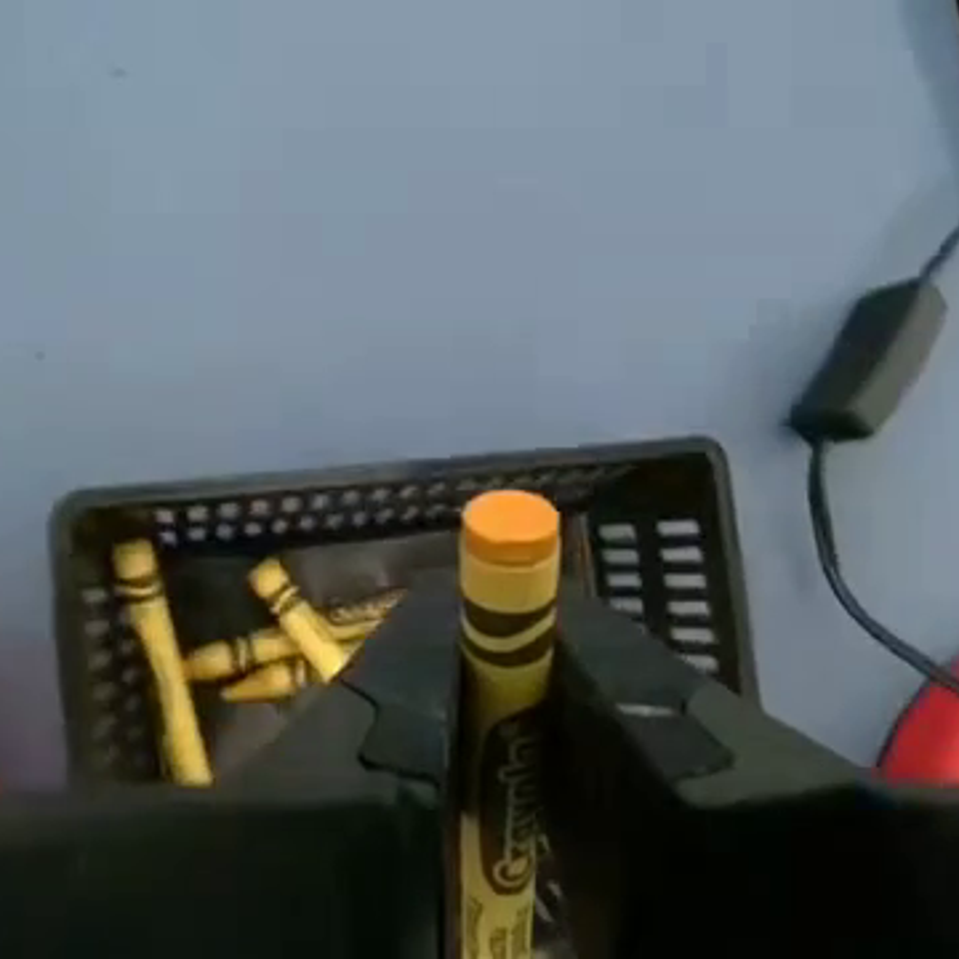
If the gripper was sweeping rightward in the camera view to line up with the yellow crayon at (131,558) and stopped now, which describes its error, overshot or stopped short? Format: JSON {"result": "overshot"}
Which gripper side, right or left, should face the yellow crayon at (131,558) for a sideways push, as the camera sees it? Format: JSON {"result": "left"}
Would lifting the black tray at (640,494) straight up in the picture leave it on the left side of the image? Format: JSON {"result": "no"}
